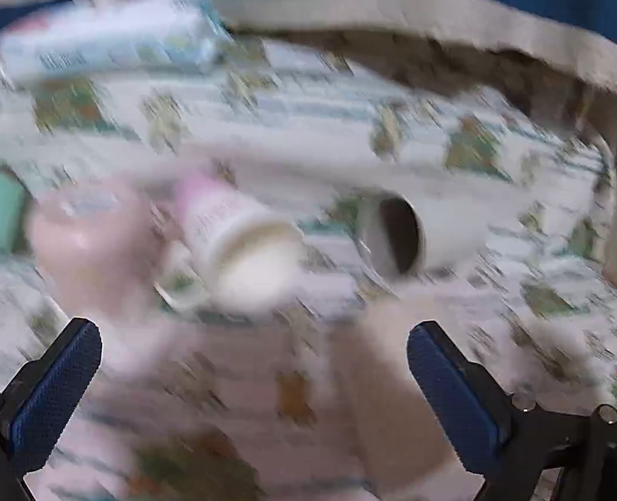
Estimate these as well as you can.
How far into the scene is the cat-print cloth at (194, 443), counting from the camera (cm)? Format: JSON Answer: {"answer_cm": 17.8}
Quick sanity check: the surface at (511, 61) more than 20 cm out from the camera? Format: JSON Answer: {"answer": true}
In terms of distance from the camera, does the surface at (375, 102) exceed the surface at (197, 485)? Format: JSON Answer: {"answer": true}
